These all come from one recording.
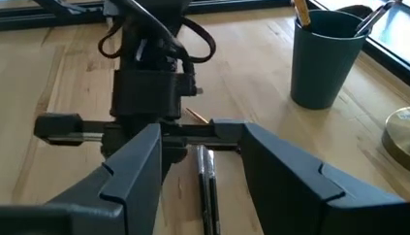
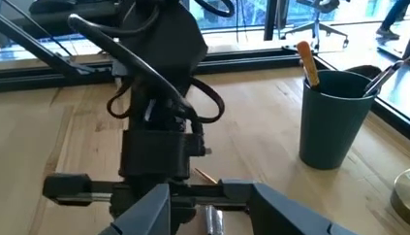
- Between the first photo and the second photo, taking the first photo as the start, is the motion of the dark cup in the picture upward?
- no
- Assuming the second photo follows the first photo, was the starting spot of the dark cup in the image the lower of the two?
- no
